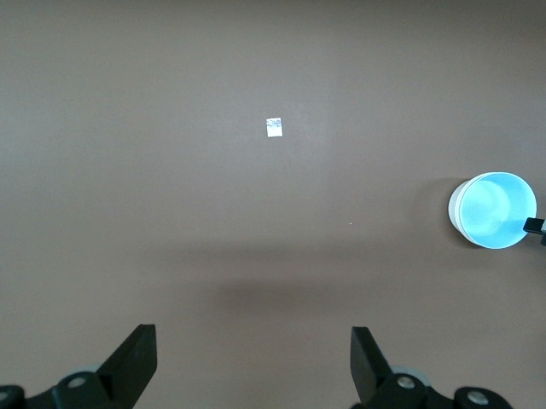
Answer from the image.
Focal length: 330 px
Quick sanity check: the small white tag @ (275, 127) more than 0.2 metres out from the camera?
Yep

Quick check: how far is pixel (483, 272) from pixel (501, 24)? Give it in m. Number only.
0.413

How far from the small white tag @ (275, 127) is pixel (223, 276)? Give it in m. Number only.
0.269

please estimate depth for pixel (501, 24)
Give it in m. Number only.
0.535

